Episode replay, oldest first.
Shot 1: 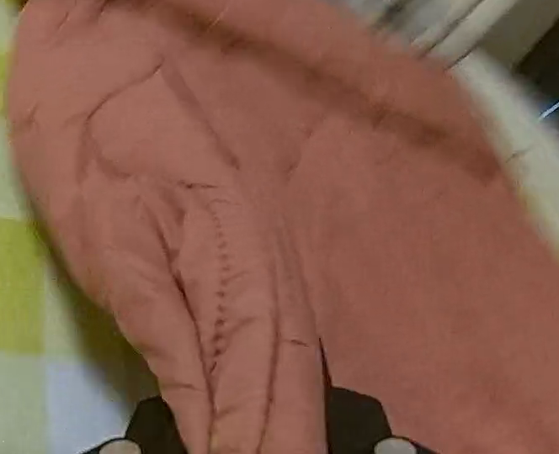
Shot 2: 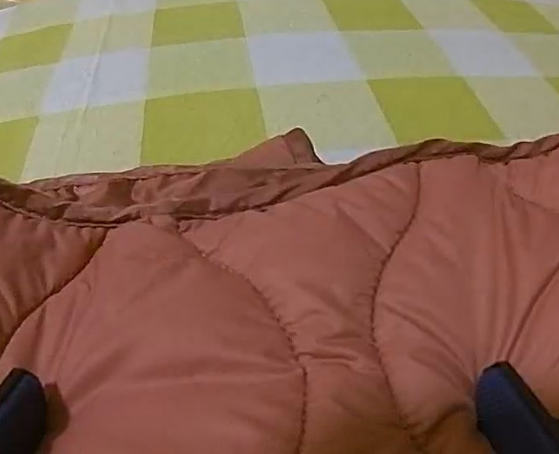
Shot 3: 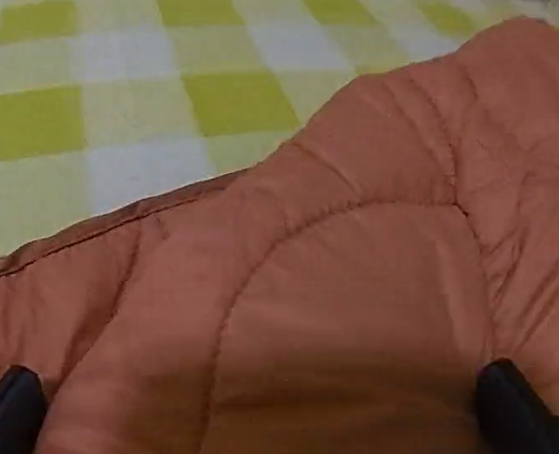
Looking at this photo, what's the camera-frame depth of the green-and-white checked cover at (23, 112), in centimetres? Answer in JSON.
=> {"answer_cm": 24.1}
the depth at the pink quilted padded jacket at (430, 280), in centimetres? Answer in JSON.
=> {"answer_cm": 13.2}
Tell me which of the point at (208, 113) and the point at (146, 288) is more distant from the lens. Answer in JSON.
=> {"answer": "point at (208, 113)"}
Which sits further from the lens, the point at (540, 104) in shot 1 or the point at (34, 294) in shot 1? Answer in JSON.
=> {"answer": "point at (540, 104) in shot 1"}
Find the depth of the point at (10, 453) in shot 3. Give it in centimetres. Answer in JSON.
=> {"answer_cm": 8.6}
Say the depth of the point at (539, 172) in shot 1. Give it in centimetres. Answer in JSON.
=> {"answer_cm": 76.1}
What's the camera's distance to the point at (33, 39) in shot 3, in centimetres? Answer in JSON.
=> {"answer_cm": 28.5}
